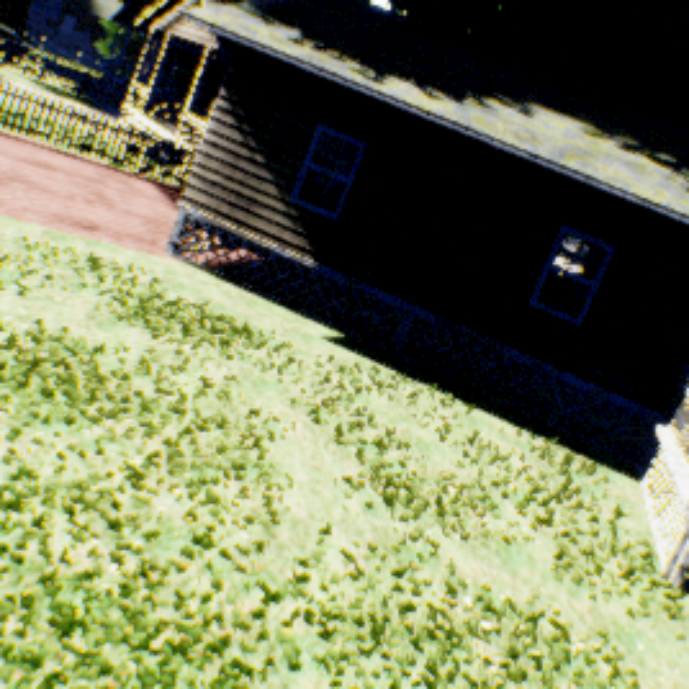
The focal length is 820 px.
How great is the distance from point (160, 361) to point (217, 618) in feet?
17.2

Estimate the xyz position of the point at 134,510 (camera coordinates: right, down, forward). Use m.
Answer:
(-1.74, 1.38, 7.37)

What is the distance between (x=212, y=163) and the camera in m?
16.3

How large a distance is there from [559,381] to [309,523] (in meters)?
8.18

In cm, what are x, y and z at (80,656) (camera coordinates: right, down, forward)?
(-159, 190, 542)

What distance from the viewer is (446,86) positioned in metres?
15.3

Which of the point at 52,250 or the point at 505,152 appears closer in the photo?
the point at 52,250

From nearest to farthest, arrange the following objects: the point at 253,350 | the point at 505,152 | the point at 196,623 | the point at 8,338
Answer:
1. the point at 196,623
2. the point at 8,338
3. the point at 253,350
4. the point at 505,152

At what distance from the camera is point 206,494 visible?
8019 mm

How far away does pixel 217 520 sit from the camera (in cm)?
770

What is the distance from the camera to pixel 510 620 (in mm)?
7879

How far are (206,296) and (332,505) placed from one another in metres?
6.97

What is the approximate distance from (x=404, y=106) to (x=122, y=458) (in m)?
8.33

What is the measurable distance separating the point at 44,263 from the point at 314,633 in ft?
28.1

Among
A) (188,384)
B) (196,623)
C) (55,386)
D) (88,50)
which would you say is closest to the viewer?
(196,623)

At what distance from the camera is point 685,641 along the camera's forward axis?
880cm

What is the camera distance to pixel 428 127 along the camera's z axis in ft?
49.2

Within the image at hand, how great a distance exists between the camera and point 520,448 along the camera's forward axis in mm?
13271

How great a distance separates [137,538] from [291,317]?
911 cm

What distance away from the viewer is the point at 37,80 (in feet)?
138

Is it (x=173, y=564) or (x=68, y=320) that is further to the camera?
(x=68, y=320)

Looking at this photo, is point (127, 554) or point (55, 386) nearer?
point (127, 554)

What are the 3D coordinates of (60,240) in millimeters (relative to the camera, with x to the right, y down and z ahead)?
(-4857, -1865, 14769)
